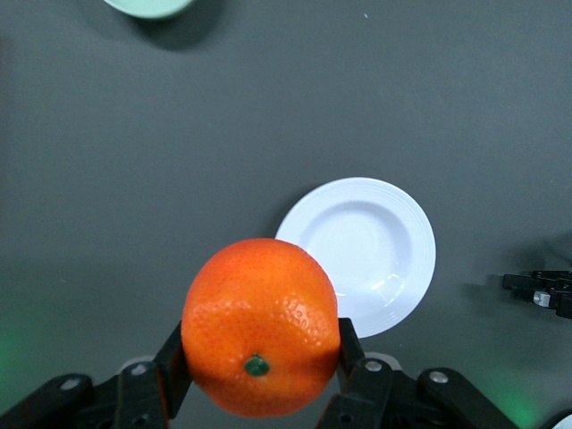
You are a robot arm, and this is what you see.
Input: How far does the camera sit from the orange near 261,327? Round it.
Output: 12 centimetres
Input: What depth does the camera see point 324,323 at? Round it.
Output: 13 centimetres
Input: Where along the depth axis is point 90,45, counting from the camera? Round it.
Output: 41 centimetres
